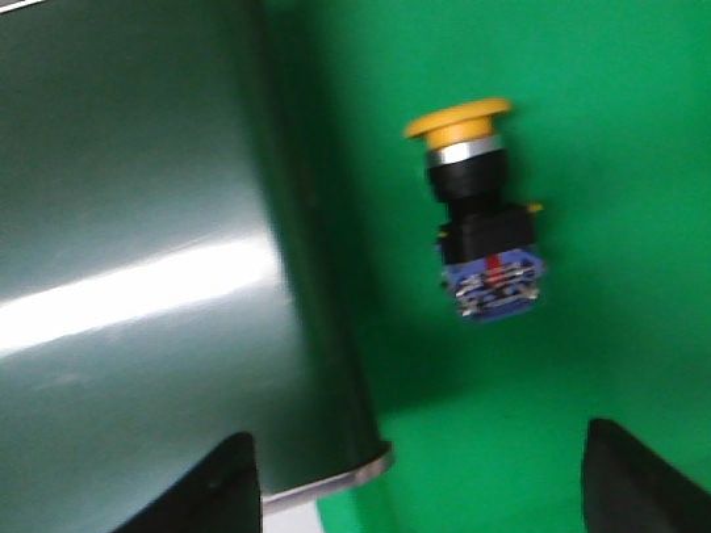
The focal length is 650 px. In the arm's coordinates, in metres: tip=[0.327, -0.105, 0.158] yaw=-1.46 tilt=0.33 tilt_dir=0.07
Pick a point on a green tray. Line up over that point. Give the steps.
Green tray: at (673, 131)
Going straight down, the gripper lands at: (424, 369)
Gap right in the image ~ 0.102 m
Gap up in the image ~ 0.092 m
Image right, in the arm's axes = (cos(yaw), sin(yaw)) = (cos(-1.46), sin(-1.46)) = (0.111, -0.994)
Image up, in the arm's axes = (-sin(yaw), cos(yaw)) = (0.994, 0.111)
Move = gap right * image right + gap up * image up = 0.102 * (0.111, -0.994) + 0.092 * (0.994, 0.111) = (0.103, -0.091) m
Goal = tip + move = (0.327, -0.105) + (0.103, -0.091) = (0.430, -0.196) m
Length of the move = sqrt(0.103**2 + (-0.091)**2) = 0.137 m
Already lined up (within 0.02 m)? 0.137 >= 0.02, so no
